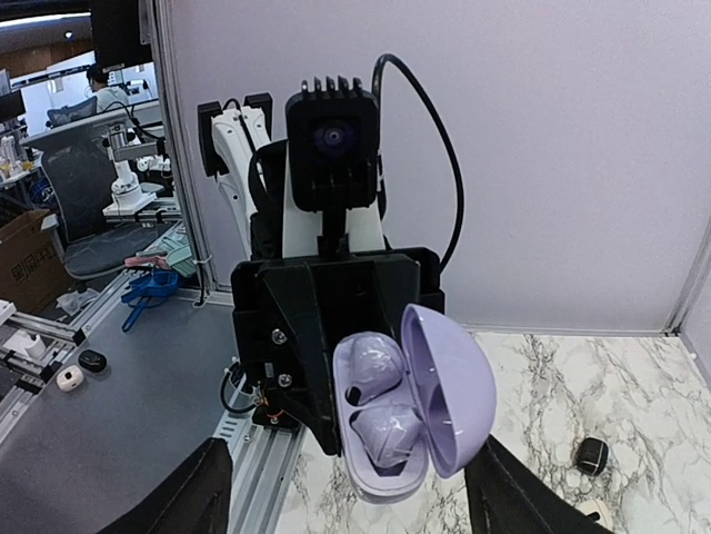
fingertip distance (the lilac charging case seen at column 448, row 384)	1.4 in
